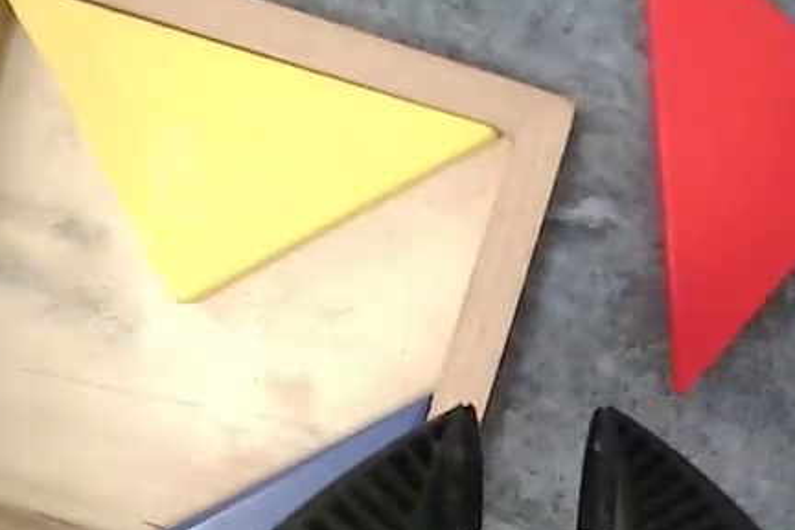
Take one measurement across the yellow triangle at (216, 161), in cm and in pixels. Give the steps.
Physical size: about 4.9 cm
Edge pixels: (175, 295), (251, 51)
Apparent size = sqrt((251 - 175)^2 + (295 - 51)^2) = 256 px
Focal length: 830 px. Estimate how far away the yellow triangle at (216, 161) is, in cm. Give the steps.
Distance = focal length * physical size / apparent size = 830 * 4.9 / 256 = 15.9 cm
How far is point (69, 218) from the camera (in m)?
0.167
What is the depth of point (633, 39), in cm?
17.0
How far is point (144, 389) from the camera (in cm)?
16.8
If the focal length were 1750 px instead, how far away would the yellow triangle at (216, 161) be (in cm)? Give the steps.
Distance = focal length * physical size / apparent size = 1750 * 4.9 / 256 = 33.5 cm
